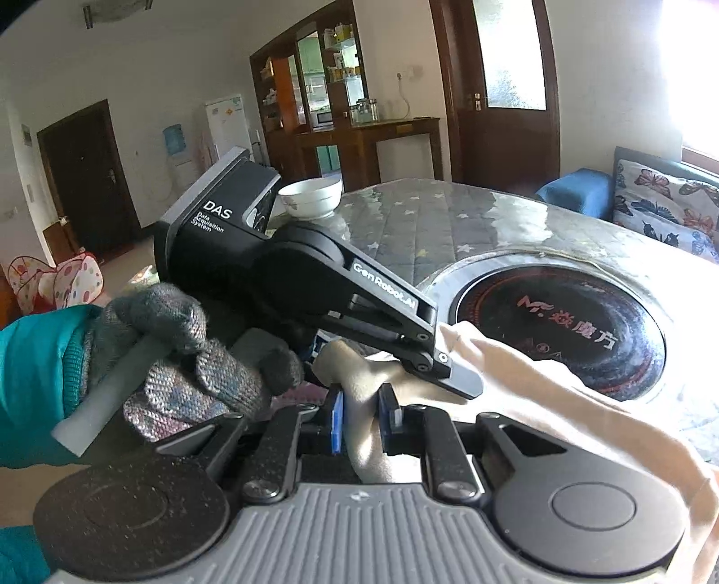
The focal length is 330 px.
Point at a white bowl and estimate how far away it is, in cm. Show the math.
Pixel: (313, 197)
Edges: (283, 204), (341, 193)
Span in the image = √((341 - 283)² + (204 - 193)²) = 59 px
Actual span ≈ 11.8 cm
Distance = focal length · actual span / span in the image = 330 · 11.8 / 59 = 66.0 cm
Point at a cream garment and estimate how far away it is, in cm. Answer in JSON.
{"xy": [540, 394], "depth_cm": 20.7}
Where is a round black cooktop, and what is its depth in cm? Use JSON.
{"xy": [565, 315], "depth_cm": 31.0}
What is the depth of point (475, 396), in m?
0.20
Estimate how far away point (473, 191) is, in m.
0.69
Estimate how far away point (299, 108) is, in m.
3.81
